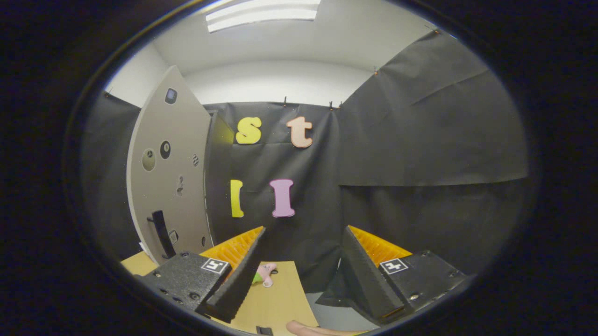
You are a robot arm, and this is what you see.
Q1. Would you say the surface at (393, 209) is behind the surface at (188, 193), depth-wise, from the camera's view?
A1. yep

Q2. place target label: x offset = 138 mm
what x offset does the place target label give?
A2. the label gives an x offset of 138 mm.

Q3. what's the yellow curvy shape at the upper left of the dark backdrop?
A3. it's a yellow letter s.

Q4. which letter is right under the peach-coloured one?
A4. the purple capital i is under the peach t.

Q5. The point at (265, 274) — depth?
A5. Roughly 0.622 m from the viewpoint.

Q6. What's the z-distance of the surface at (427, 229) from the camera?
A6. Depth: 0.398 m.

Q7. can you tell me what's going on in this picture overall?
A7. it's a fisheye view from a gripper with two open jaws, looking into a space lined with dark fabric. there are some colourful letters at the back, a pale panel with stickers on the left and a wooden surface below. part of someone's hand shows at the bottom edge.

